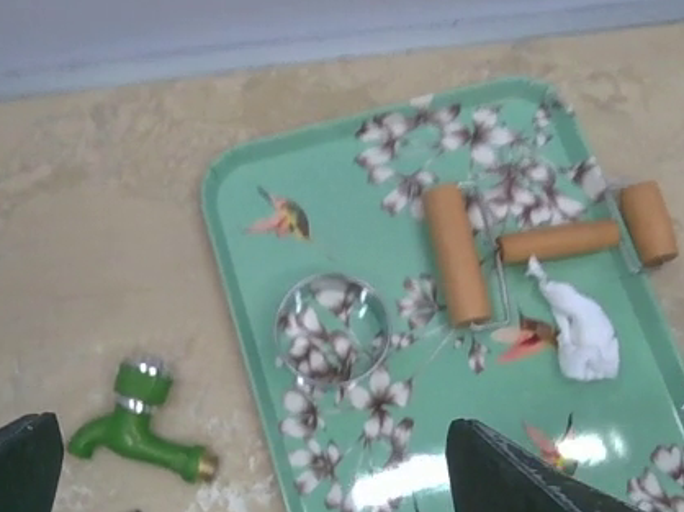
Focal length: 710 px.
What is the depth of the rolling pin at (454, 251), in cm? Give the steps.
True span ≈ 11.0 cm
Edge pixels: (438, 185), (473, 325)
Span in pixels = √((473 - 438)² + (325 - 185)²) = 144 px
Distance = focal length · true span / span in pixels = 710 · 11.0 / 144 = 54.2 cm
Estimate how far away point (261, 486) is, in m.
0.503
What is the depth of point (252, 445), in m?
0.510
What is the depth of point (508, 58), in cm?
59.8
